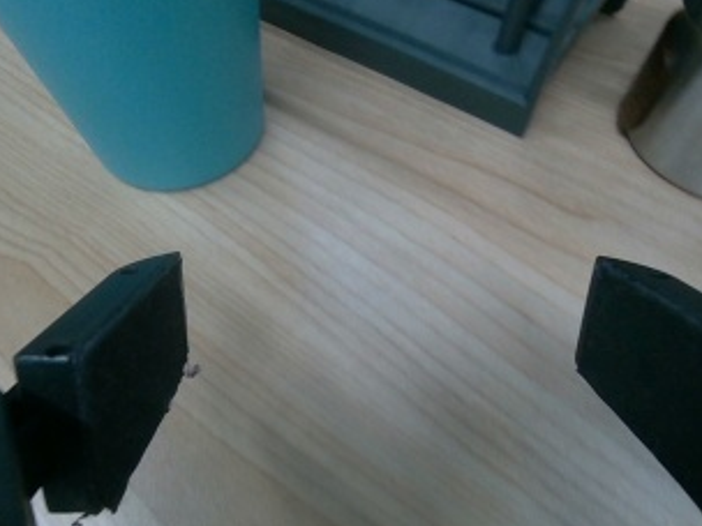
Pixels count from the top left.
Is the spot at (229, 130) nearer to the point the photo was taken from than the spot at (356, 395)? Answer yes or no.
No
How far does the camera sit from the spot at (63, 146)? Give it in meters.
0.173
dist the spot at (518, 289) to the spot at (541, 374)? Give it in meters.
0.025
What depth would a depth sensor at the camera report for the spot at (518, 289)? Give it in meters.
0.144
